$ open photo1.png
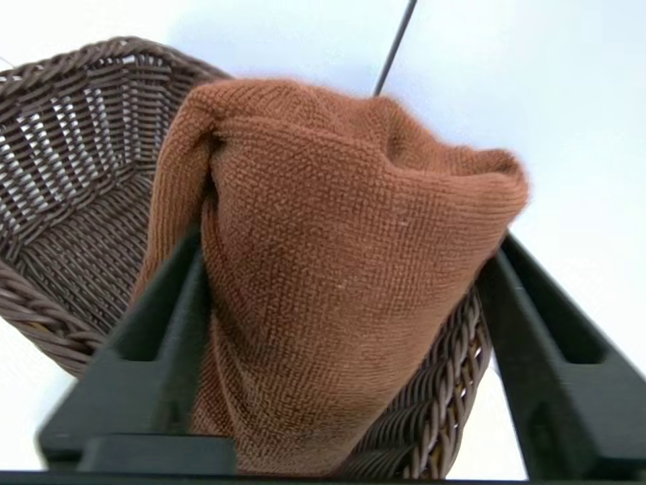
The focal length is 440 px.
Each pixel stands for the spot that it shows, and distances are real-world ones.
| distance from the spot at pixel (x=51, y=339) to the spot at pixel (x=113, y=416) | 11.3 centimetres |
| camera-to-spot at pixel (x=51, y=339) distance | 15.4 centimetres |
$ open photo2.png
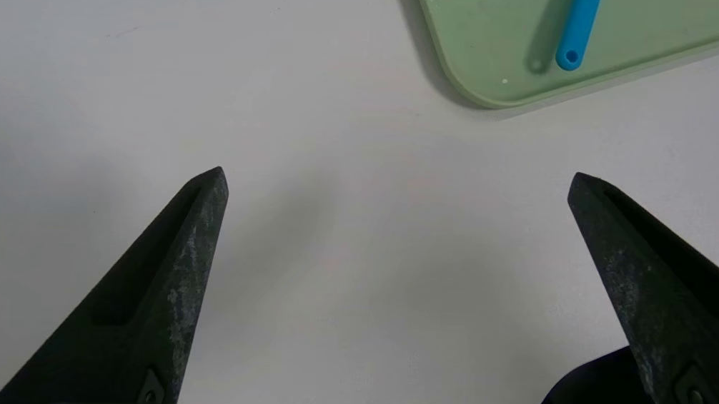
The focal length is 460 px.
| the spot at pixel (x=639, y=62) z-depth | 26.1 centimetres |
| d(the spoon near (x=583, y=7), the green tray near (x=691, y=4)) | 8.5 centimetres |
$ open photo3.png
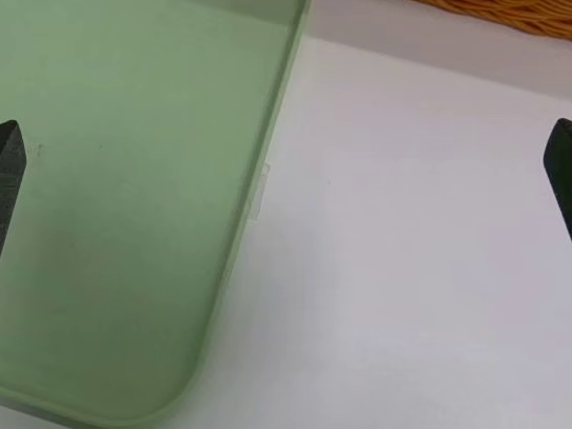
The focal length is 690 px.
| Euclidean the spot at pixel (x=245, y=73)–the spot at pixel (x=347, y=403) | 17.4 centimetres |
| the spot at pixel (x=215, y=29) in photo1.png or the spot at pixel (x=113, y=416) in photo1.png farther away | the spot at pixel (x=215, y=29) in photo1.png |
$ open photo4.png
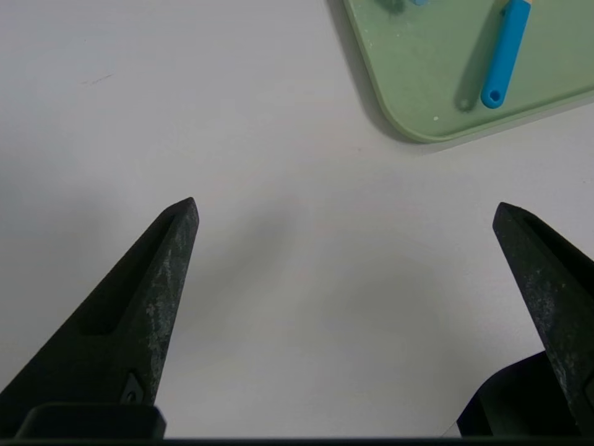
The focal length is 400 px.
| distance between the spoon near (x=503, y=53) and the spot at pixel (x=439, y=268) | 13.3 centimetres |
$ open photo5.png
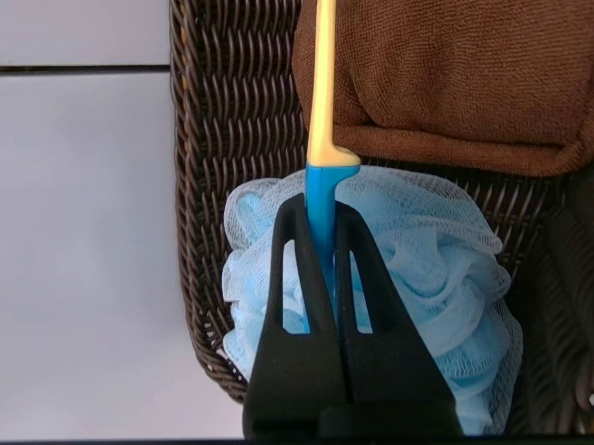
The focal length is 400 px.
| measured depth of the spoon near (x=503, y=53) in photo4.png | 23.1 centimetres |
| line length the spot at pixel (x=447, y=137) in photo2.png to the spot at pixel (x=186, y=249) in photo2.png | 17.7 centimetres |
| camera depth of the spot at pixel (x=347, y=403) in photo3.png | 30.0 centimetres |
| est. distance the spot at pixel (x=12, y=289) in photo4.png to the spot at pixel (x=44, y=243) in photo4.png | 2.8 centimetres |
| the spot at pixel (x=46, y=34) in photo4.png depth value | 22.7 centimetres |
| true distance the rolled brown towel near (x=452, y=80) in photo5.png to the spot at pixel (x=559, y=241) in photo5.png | 8.0 centimetres |
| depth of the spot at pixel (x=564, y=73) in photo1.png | 20.9 centimetres |
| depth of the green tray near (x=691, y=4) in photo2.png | 26.8 centimetres |
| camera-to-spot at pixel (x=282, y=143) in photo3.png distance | 34.8 centimetres |
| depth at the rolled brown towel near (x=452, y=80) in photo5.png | 14.1 centimetres |
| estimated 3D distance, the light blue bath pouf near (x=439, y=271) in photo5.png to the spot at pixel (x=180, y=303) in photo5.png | 17.1 centimetres |
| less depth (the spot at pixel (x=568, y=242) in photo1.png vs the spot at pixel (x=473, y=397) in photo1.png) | the spot at pixel (x=473, y=397) in photo1.png |
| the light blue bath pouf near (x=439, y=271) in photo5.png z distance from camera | 13.8 centimetres |
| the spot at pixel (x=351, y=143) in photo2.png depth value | 23.7 centimetres |
